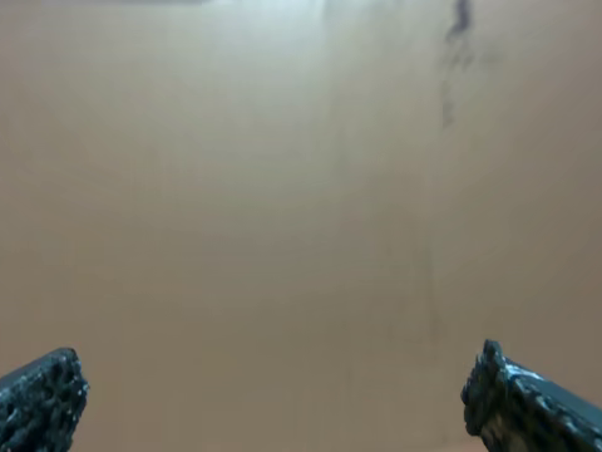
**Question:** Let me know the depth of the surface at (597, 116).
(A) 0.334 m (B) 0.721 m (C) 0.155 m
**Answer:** B

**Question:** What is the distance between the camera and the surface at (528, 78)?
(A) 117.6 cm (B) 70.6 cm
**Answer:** B

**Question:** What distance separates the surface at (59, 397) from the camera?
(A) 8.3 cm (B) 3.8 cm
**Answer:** A

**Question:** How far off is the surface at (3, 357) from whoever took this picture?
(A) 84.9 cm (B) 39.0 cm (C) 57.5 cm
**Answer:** C

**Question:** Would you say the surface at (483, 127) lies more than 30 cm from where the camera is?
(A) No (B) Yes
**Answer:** B

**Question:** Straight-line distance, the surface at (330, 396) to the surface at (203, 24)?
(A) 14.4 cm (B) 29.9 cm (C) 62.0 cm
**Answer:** C

